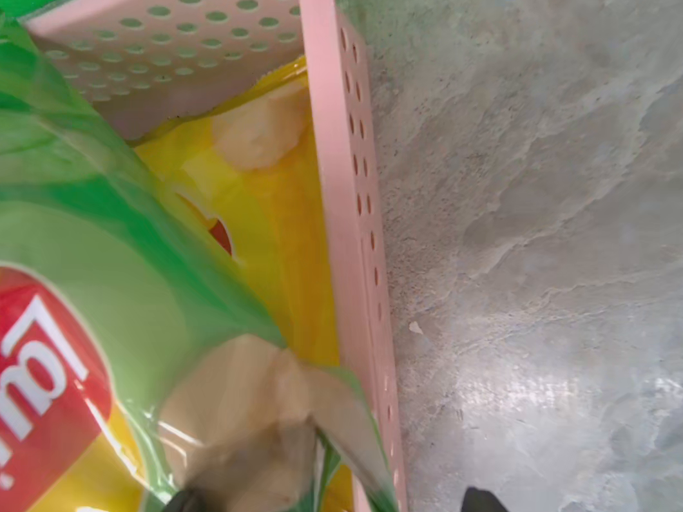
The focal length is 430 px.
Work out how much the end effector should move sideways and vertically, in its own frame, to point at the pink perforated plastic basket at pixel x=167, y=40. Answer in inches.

Left 2.7 in, then up 3.3 in

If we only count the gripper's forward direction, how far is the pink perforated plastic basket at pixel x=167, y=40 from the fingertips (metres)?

About 0.133 m

